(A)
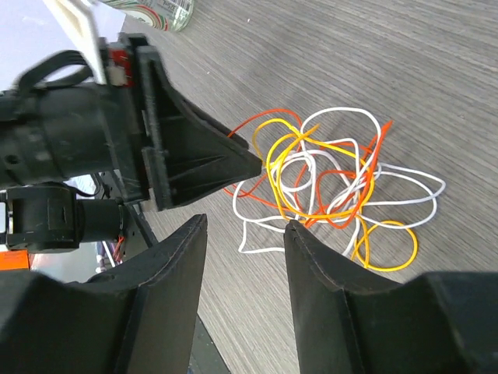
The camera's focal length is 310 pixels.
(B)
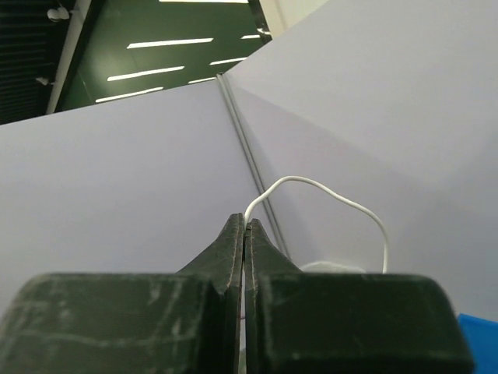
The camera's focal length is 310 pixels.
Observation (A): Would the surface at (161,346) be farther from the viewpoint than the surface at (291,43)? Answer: No.
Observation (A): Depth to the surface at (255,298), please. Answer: Roughly 28.8 cm.
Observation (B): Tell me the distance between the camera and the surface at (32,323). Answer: Roughly 3.1 cm.
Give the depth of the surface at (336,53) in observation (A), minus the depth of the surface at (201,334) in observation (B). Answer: 20.3 cm.
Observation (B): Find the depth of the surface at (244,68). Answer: Roughly 108.7 cm.
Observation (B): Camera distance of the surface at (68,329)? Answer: Roughly 3.1 cm.
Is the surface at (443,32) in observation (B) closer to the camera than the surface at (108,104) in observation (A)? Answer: No.
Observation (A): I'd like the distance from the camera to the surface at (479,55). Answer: Roughly 18.1 cm.
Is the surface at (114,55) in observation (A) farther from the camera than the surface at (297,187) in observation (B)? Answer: No.
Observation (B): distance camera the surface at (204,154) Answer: Roughly 110.7 cm.
